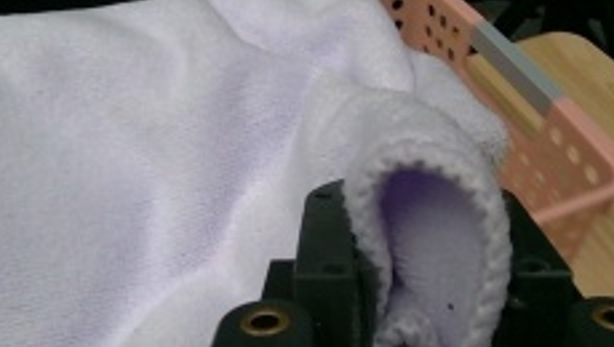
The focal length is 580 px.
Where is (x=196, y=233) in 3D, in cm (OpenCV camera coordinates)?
(-2.7, 1.5, 14.4)

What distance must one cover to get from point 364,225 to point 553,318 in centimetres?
2.8

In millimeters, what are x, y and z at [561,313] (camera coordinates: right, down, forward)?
(31, 17, 69)

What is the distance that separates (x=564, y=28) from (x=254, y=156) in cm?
141.8

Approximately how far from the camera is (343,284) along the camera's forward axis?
7.0 centimetres

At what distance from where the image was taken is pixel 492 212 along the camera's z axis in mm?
73

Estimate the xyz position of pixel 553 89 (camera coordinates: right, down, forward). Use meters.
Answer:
(0.130, -0.044, 0.295)

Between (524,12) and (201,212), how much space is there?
1.34m

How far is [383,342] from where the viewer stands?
8.1 centimetres

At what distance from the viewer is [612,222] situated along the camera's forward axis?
1.090 feet

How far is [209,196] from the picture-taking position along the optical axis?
14.7 centimetres

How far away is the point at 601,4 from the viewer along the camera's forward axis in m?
1.27

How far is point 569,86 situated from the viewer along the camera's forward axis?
1.387ft

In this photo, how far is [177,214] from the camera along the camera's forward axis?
14.4 cm

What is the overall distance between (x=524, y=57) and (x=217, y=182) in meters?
0.23

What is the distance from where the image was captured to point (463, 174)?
2.95 inches

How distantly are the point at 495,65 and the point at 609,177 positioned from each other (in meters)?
0.10
